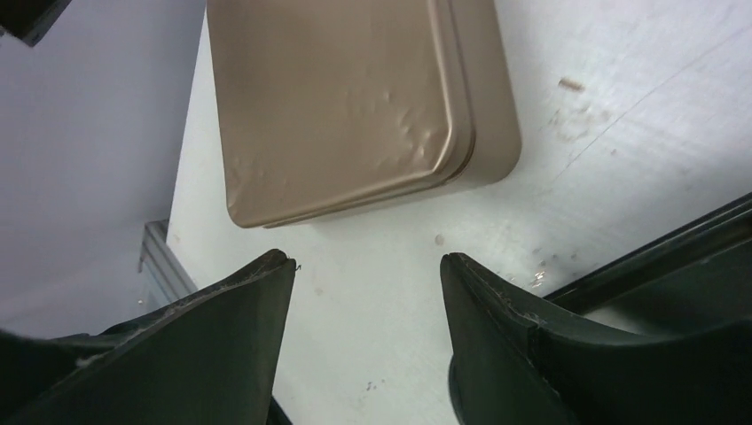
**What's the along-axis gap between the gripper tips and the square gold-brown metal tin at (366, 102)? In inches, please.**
2.9

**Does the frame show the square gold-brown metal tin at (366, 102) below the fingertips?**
no

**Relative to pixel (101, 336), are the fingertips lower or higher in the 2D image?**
higher

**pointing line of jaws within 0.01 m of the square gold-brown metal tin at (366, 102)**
no

